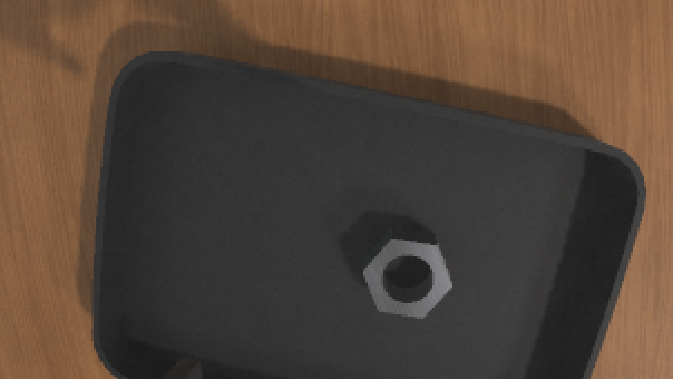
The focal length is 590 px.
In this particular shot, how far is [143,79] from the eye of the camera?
239 mm

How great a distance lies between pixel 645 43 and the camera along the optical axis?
22.4 cm

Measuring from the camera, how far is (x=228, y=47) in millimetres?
242

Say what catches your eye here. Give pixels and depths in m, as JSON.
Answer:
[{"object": "nut", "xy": [415, 295], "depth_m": 0.243}, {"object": "tray", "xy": [293, 226], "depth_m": 0.252}]

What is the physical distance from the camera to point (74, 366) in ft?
0.933

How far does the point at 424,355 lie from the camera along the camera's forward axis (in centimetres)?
26.0

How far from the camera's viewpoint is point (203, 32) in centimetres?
24.2

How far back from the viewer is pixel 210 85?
0.243 meters
